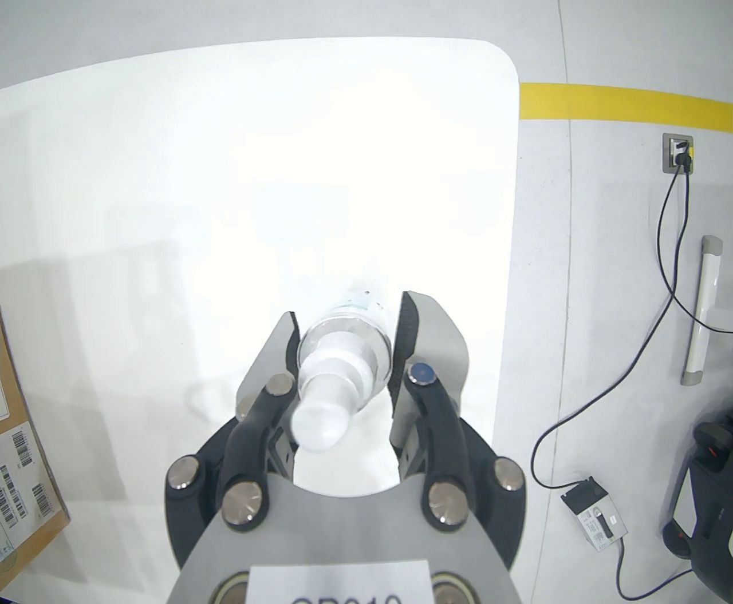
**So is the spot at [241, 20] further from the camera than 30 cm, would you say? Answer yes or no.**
yes

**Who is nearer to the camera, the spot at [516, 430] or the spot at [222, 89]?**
spot at [222, 89]

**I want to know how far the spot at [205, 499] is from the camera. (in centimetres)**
7

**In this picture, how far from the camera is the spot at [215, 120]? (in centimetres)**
19

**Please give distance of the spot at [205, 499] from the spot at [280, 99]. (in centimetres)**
22

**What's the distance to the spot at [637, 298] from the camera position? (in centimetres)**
80

